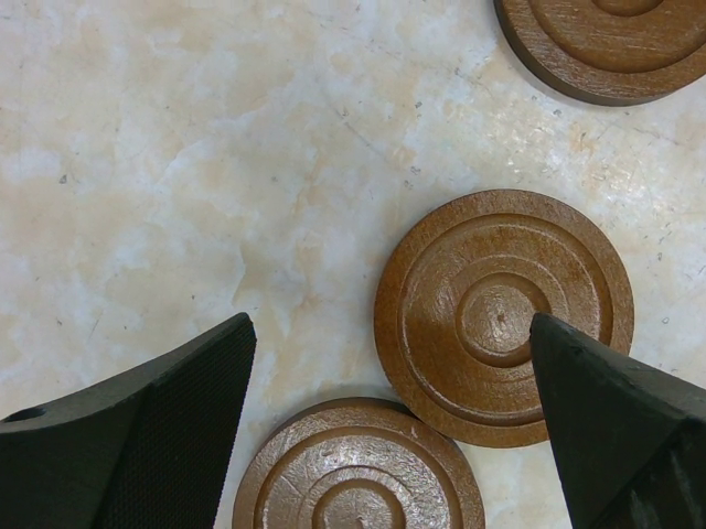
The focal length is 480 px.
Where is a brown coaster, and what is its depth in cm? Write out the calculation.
Position in the image: (505, 258)
Edges: (409, 408), (587, 218)
Apparent size = sqrt((587 - 409)^2 + (408 - 218)^2) = 260 px
Physical size ≈ 11.0 cm
Depth = focal length * physical size / apparent size = 480 * 11.0 / 260 = 20.3 cm
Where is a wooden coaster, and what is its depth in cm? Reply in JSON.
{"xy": [616, 52], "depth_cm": 19.6}
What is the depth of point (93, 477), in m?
0.068
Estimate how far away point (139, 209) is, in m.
0.210
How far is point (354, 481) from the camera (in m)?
0.210
